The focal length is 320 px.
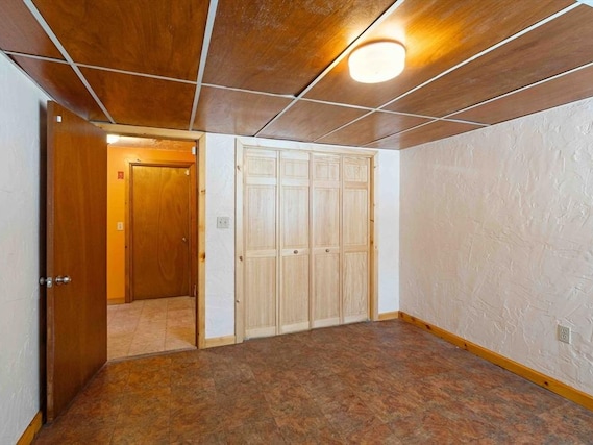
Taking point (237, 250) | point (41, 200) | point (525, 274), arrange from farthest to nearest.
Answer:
point (237, 250) > point (525, 274) > point (41, 200)

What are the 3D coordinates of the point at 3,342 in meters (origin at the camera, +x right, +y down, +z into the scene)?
(-1.44, 0.59, 1.59)

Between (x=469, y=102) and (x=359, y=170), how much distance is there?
164 centimetres

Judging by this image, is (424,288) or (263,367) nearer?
(263,367)

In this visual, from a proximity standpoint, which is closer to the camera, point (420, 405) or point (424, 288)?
point (420, 405)

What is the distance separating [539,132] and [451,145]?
81cm

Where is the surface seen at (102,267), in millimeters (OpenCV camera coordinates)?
(-1554, 359, 2587)

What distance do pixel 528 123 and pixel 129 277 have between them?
488 cm

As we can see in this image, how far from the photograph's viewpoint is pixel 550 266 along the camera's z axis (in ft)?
7.68

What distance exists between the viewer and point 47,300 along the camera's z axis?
1897 millimetres

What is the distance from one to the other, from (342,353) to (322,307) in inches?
28.6

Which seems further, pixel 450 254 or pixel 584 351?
pixel 450 254

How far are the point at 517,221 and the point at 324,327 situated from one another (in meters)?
2.13

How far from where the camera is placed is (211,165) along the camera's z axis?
307 centimetres

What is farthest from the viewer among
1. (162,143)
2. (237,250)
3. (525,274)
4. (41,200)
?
(162,143)

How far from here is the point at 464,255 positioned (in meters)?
3.03

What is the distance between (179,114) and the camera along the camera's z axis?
244 cm

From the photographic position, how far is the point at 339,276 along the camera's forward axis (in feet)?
12.0

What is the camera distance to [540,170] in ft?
7.86

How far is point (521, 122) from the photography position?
2513mm

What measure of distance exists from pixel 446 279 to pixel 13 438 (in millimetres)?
3393

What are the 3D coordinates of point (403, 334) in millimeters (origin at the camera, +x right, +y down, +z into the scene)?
(1140, 1184, 3397)

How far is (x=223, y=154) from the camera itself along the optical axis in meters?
3.11
